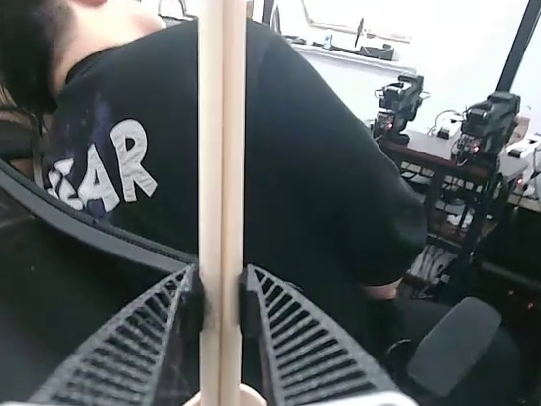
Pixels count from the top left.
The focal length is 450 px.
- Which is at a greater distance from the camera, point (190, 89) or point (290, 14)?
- point (290, 14)
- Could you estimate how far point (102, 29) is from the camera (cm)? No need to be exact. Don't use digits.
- fifty-nine centimetres
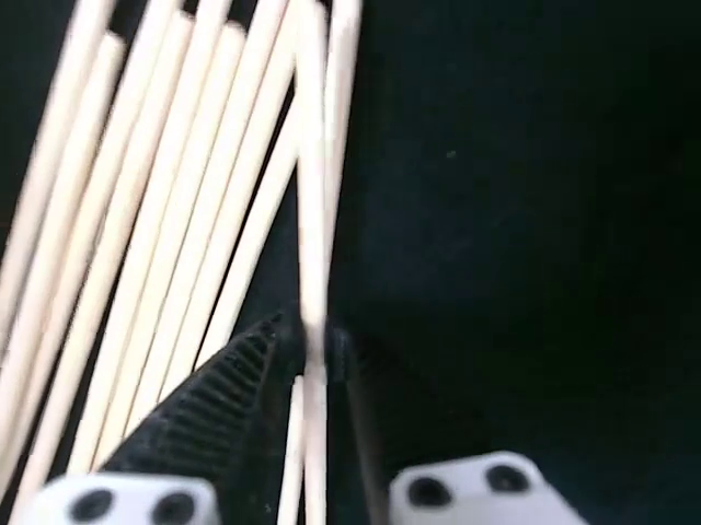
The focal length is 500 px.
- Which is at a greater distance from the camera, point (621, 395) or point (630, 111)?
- point (621, 395)
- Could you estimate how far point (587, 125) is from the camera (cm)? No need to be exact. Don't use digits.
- twelve centimetres
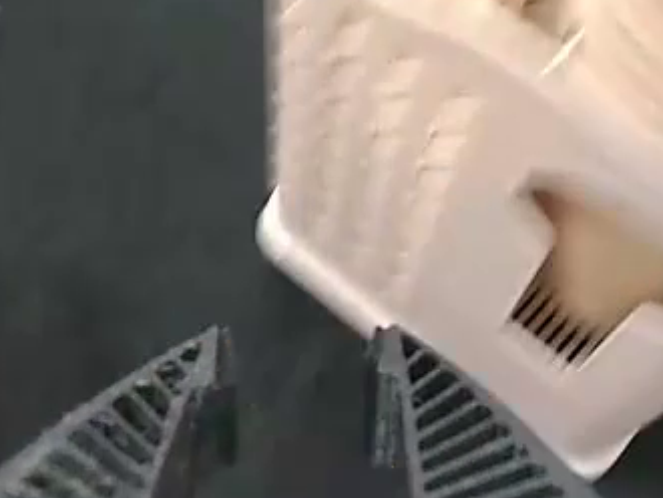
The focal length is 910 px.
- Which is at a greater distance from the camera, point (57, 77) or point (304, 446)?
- point (57, 77)
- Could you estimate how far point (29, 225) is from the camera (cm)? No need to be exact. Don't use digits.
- thirty centimetres
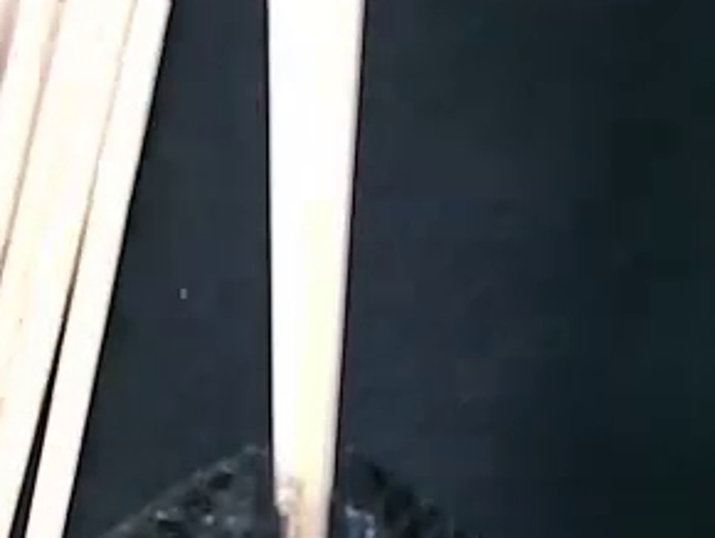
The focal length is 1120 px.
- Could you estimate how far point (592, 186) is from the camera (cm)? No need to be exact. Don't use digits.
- eighteen centimetres
